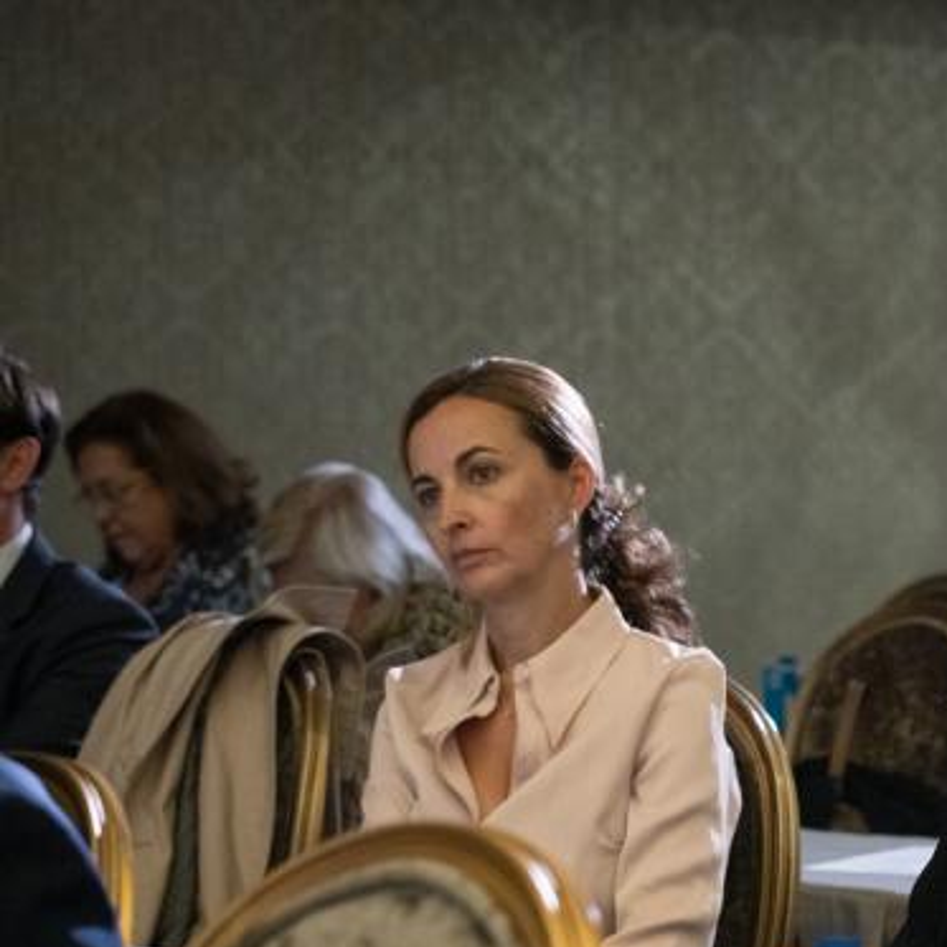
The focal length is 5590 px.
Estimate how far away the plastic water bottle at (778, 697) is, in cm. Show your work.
Edge pixels: (792, 654), (777, 730)
Real size ≈ 16.4 cm
Size in pixels = √((792 − 777)² + (730 − 654)²) = 77 px
Depth = focal length × real size ÷ size in pixels = 5590 × 16.4 ÷ 77 = 1190.6 cm
